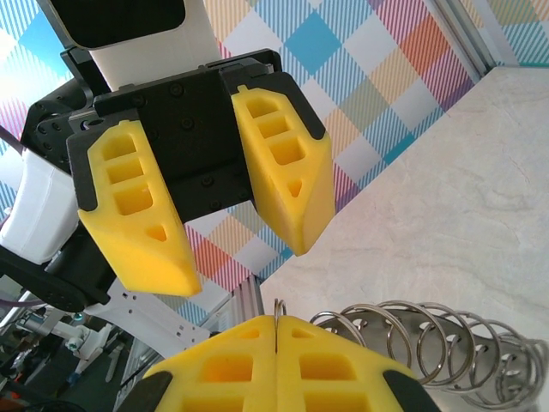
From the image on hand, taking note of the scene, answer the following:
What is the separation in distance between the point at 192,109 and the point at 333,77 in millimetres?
640

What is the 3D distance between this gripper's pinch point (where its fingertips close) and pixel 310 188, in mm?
44

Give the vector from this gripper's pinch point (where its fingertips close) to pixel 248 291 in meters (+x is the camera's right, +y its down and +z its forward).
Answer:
(-0.057, 0.176, 0.751)

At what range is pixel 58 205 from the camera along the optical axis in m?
0.31

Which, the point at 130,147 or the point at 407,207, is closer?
the point at 130,147

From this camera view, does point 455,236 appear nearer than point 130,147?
No

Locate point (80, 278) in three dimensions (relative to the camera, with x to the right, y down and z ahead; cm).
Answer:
(-23.6, 8.8, 41.5)

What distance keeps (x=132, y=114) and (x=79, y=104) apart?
14.9 centimetres

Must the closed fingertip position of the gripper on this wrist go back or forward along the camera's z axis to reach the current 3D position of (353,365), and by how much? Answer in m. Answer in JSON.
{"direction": "back", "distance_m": 0.026}

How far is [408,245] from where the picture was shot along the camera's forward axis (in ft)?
1.83

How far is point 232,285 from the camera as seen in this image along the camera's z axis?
2.933 ft

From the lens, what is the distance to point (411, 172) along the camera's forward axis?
26.67 inches

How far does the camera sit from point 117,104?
0.13m

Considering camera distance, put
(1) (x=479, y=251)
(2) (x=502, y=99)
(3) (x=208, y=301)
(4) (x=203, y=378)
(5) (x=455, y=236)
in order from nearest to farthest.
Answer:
(4) (x=203, y=378) < (1) (x=479, y=251) < (5) (x=455, y=236) < (2) (x=502, y=99) < (3) (x=208, y=301)

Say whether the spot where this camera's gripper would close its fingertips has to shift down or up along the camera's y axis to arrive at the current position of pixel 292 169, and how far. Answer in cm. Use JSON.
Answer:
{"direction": "up", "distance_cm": 4.7}

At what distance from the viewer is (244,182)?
0.17 metres

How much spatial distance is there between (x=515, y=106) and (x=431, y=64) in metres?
0.22

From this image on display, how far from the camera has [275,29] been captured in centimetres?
66.3

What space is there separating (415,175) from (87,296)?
59.3 cm

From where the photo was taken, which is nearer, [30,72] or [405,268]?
[405,268]

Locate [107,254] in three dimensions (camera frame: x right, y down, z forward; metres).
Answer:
(-0.050, 0.014, 0.103)

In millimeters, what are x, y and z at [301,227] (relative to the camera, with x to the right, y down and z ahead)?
(9, 6, 101)

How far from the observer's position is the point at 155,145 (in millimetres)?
147

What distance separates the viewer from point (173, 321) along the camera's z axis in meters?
0.53

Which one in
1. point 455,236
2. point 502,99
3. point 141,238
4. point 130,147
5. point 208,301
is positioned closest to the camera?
point 141,238

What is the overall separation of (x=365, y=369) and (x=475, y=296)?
0.44 metres
